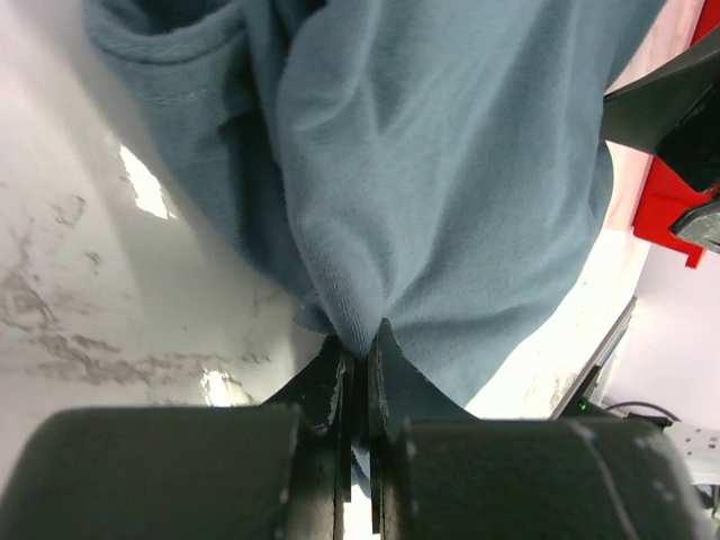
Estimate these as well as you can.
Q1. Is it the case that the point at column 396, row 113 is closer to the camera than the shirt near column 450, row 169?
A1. Yes

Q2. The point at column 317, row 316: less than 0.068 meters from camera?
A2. No

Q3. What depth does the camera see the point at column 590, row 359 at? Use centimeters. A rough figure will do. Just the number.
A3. 71

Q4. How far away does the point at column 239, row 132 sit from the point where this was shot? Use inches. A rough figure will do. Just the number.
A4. 4

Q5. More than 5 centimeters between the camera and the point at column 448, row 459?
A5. No

